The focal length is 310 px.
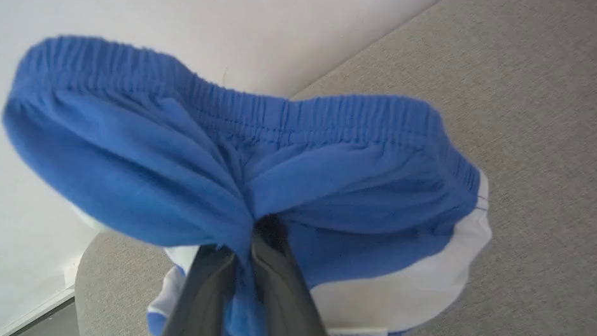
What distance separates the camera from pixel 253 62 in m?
0.411

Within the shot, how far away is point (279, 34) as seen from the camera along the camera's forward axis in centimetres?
39.1

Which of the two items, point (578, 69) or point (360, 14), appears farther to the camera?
point (360, 14)

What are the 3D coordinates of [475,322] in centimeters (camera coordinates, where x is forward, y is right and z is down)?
(24.3, 12.8, 11.2)

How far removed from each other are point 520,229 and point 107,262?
42.5 cm

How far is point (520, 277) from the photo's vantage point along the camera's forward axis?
9.65 inches

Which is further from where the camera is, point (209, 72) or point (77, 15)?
point (209, 72)

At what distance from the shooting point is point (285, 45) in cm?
41.2

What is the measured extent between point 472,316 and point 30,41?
1.438 feet

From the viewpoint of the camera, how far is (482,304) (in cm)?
24.5

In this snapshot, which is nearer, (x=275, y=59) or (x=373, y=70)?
(x=373, y=70)

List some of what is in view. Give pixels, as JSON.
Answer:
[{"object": "garment", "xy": [333, 177]}]

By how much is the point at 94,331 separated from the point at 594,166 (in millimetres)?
504

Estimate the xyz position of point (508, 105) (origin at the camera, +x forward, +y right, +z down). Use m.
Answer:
(0.293, 0.182, -0.055)

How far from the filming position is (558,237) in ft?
0.814

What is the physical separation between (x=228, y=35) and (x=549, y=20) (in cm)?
32.4

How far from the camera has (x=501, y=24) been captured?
330 millimetres

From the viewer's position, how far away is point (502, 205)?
0.265 meters
